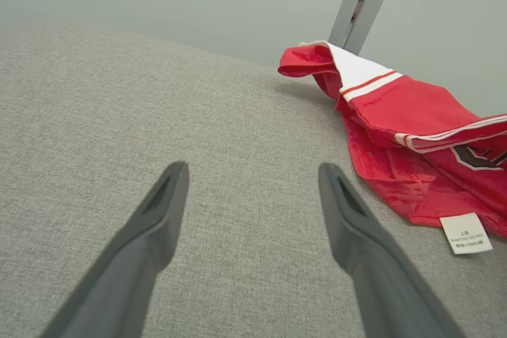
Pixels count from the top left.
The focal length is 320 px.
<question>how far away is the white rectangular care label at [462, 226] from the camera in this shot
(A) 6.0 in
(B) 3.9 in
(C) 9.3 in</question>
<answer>(C) 9.3 in</answer>
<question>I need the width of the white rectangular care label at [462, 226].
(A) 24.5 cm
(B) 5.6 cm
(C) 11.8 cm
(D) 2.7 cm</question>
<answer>(D) 2.7 cm</answer>
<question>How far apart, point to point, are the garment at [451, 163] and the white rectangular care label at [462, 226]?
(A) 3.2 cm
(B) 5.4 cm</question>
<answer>(B) 5.4 cm</answer>
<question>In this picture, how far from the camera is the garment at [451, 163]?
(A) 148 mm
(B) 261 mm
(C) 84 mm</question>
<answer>(B) 261 mm</answer>
